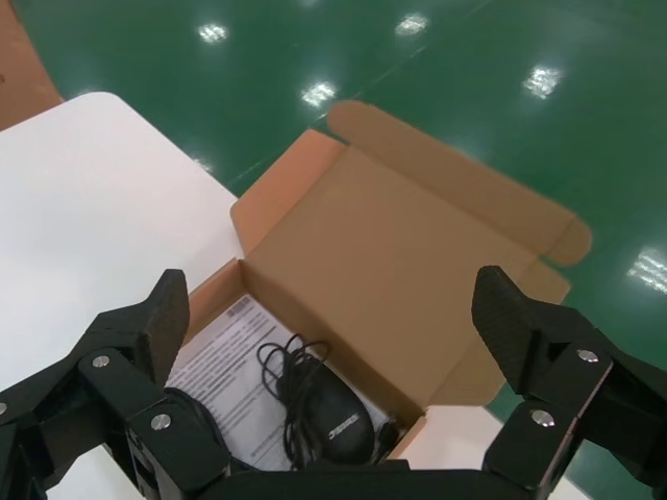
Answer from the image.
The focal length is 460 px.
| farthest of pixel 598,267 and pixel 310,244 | pixel 598,267 |
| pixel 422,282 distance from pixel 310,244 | 0.11 m |
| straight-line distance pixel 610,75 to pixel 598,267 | 0.99 m |
